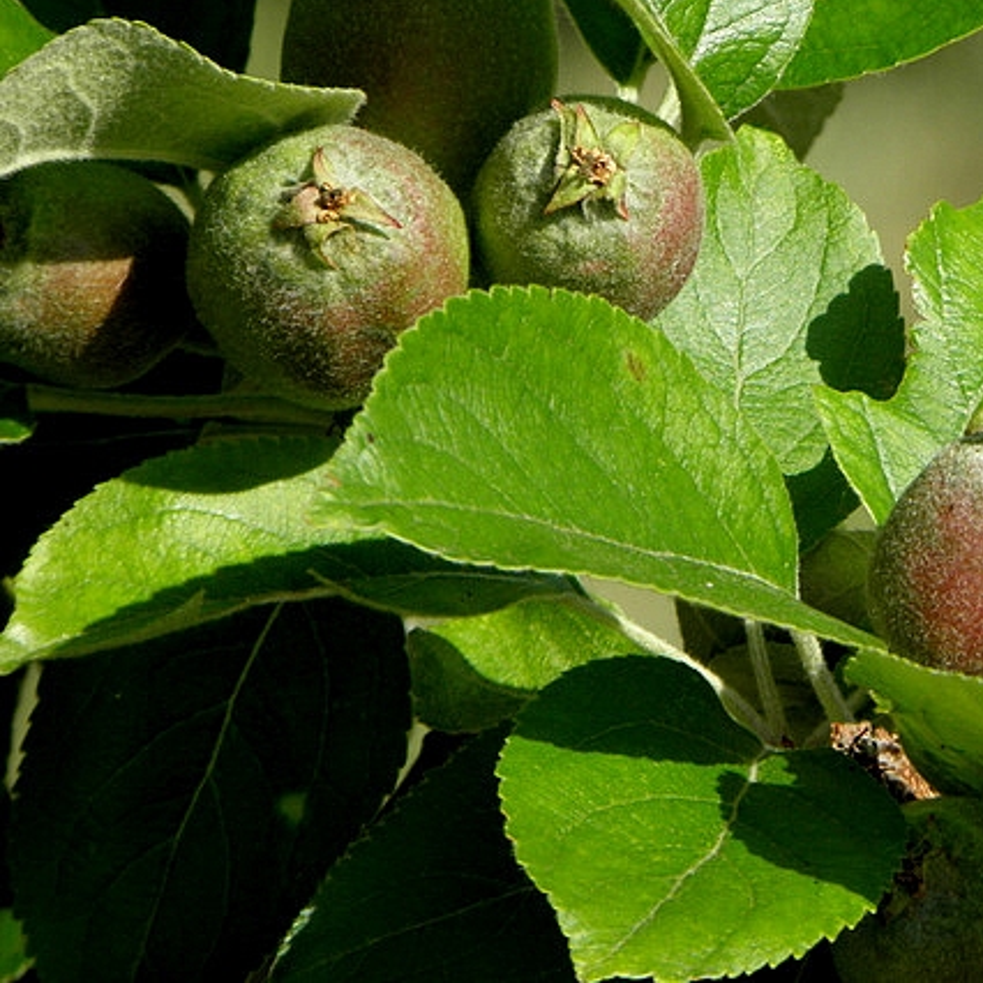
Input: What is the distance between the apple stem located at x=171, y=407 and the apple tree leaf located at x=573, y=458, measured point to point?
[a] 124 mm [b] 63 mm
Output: [b] 63 mm
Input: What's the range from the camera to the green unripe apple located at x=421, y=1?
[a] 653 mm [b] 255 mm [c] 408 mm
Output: [b] 255 mm
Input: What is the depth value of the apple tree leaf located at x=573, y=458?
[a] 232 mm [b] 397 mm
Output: [a] 232 mm
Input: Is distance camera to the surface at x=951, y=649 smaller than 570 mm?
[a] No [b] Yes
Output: [b] Yes
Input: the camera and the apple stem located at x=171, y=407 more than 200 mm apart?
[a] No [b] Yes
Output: [b] Yes
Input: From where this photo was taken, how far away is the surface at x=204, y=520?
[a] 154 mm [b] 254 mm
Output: [b] 254 mm
